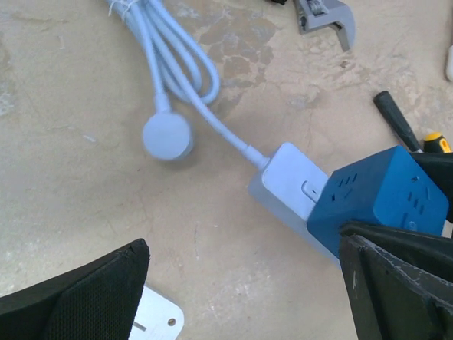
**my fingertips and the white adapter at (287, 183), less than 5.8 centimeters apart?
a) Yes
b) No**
b)

